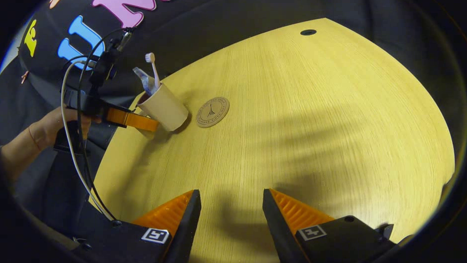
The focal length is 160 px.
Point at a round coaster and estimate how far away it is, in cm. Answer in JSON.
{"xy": [212, 112], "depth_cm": 34.2}
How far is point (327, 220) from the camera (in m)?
0.072
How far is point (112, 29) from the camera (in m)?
0.414
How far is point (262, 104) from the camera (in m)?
0.282
